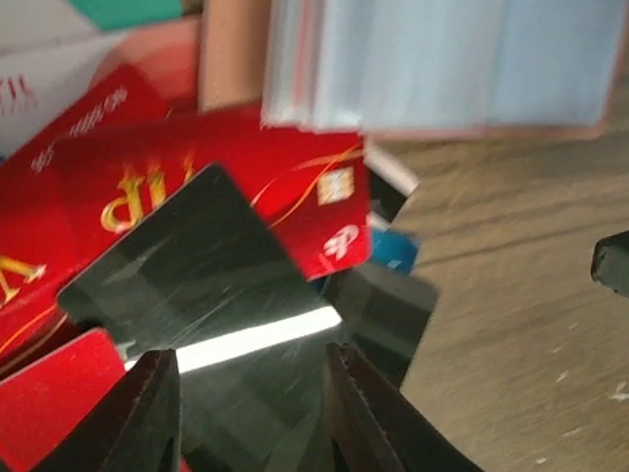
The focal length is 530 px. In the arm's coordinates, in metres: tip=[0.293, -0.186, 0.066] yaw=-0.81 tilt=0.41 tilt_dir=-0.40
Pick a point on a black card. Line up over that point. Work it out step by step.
Black card: pixel (204, 290)
Spot straight below the gripper: (181, 270)
Error right in the image ≈ 0.006 m
Error up in the image ≈ -0.007 m
Image right, in the arm's axes = (cos(yaw), sin(yaw)) = (cos(-0.81), sin(-0.81)) = (0.689, -0.724)
Image up, in the arm's axes = (-sin(yaw), cos(yaw)) = (0.724, 0.689)
Move = error right × image right + error up × image up = 0.006 × (0.689, -0.724) + (-0.007) × (0.724, 0.689) = (-0.001, -0.009) m
Goal = tip + move = (0.293, -0.186) + (-0.001, -0.009) = (0.292, -0.195) m
Distance to move = √((-0.001)² + (-0.009)²) = 0.009 m
Lined up to begin with (within 0.02 m)? 0.009 < 0.02, so yes
